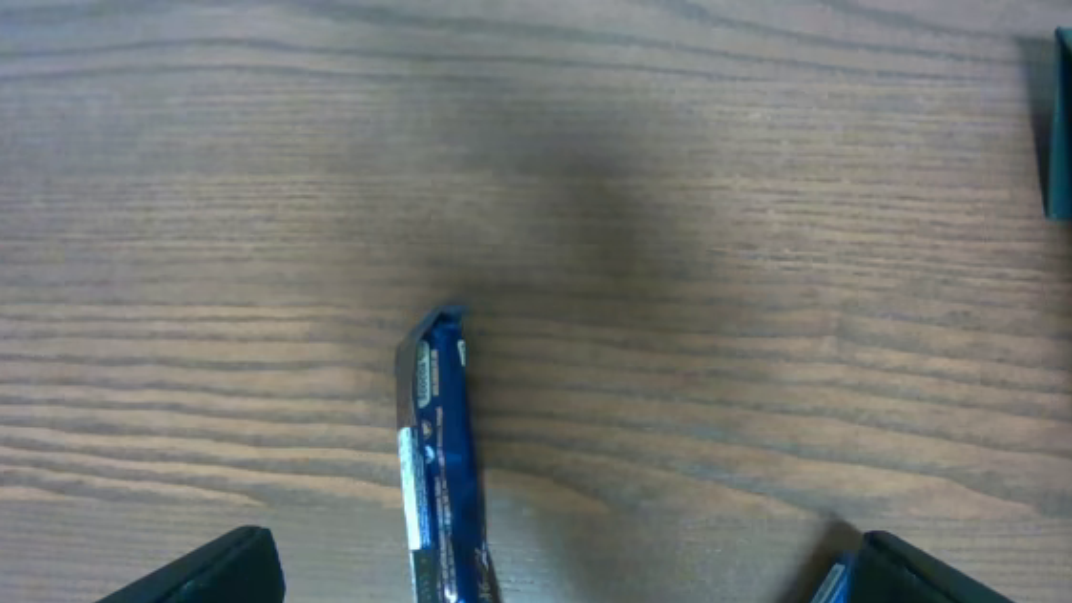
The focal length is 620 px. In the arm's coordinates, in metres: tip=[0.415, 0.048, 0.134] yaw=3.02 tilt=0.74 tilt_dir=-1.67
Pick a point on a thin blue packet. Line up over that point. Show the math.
Thin blue packet: pixel (441, 479)
Where the gripper would land: (561, 541)
Error right in the image ≈ -0.041 m
Error up in the image ≈ 0.020 m
Image right, in the arm's axes = (cos(yaw), sin(yaw)) = (cos(3.02), sin(3.02)) = (-0.993, 0.121)
Image up, in the arm's axes = (-sin(yaw), cos(yaw)) = (-0.121, -0.993)
Move = error right · image right + error up · image up = -0.041 · (-0.993, 0.121) + 0.020 · (-0.121, -0.993) = (0.038, -0.025) m
New position = tip + move = (0.415, 0.048) + (0.038, -0.025) = (0.453, 0.023) m
Distance to move = √(0.038² + (-0.025)²) = 0.045 m
Lined up already (within 0.02 m)? 0.045 ≥ 0.02, so no
